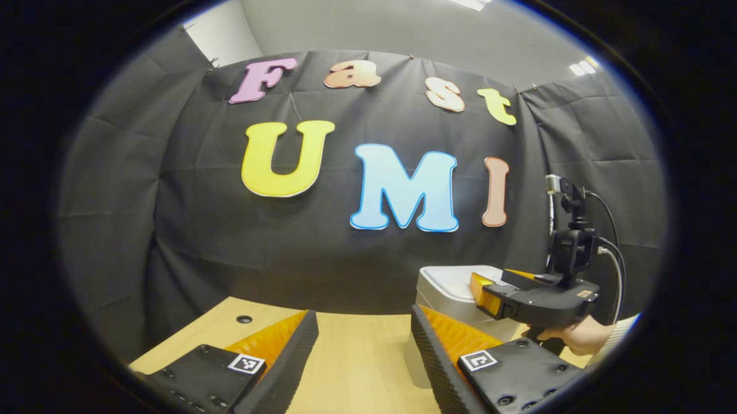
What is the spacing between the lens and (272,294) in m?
0.641

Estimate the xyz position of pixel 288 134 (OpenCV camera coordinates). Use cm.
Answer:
(-30.7, -32.9, 71.6)

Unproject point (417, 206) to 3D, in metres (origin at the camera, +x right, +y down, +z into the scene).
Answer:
(0.174, -0.005, 0.713)

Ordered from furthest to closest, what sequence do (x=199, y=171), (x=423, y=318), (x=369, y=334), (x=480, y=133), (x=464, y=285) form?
(x=480, y=133), (x=199, y=171), (x=369, y=334), (x=464, y=285), (x=423, y=318)

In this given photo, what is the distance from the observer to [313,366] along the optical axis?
1.104 feet

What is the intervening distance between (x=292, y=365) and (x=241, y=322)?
2.092 ft

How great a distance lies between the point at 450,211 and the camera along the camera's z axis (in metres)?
0.723

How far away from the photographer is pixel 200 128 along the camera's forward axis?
666 mm

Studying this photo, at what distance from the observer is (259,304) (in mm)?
630

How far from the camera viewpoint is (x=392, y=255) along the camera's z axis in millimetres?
692

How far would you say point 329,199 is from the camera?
0.688 m

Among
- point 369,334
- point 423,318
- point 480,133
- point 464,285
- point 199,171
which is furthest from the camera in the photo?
point 480,133

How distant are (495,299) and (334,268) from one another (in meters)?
0.561

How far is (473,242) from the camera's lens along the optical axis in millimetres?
750

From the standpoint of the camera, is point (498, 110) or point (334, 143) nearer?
point (334, 143)

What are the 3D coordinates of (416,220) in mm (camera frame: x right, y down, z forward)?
(171, 54, 706)

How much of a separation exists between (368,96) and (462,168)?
53.7cm

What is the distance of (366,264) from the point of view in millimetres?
680

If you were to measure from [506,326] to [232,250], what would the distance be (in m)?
0.860

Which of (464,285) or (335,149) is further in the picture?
(335,149)

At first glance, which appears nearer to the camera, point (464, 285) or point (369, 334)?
point (464, 285)

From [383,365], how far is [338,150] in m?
0.789

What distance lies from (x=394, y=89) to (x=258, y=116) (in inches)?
24.47
